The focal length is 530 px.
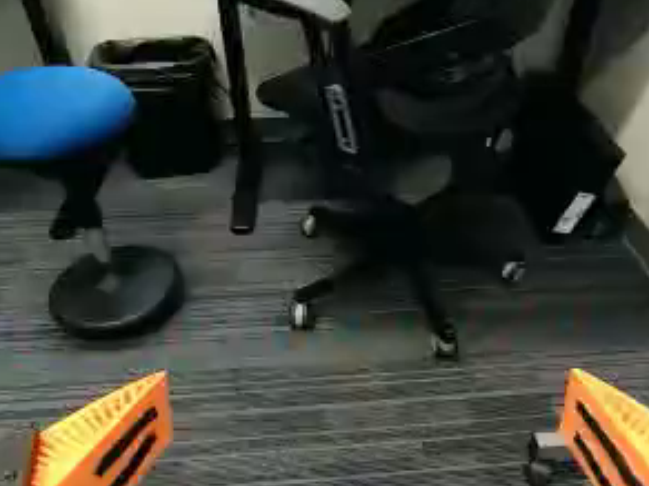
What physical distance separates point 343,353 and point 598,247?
0.884 metres

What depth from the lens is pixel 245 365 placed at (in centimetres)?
125.5

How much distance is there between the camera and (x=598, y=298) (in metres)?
1.397

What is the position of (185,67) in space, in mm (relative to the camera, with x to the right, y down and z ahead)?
(-433, -552, 1714)

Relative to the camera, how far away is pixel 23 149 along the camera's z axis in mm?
962

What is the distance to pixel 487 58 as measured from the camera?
1022mm

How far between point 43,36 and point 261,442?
1308mm

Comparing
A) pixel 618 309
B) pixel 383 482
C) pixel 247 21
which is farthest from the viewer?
pixel 247 21

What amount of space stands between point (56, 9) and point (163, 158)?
22.11 inches

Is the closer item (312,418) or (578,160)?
(312,418)

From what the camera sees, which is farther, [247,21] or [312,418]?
[247,21]

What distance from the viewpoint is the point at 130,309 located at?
4.286 feet

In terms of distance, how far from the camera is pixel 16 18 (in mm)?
1821

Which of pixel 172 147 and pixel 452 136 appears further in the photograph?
pixel 172 147

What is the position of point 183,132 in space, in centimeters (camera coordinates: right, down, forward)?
(-47.5, -37.7, 184.2)

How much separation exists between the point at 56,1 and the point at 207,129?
60.0cm

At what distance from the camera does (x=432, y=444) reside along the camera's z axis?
3.514 feet

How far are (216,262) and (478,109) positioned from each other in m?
0.860

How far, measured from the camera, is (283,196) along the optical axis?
5.952 ft

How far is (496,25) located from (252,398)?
892mm

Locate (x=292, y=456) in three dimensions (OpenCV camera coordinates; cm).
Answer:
(-6.5, 43.3, 106.3)

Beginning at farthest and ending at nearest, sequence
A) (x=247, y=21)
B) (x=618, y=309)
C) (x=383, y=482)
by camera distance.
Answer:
1. (x=247, y=21)
2. (x=618, y=309)
3. (x=383, y=482)

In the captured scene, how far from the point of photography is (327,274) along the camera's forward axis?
1493mm
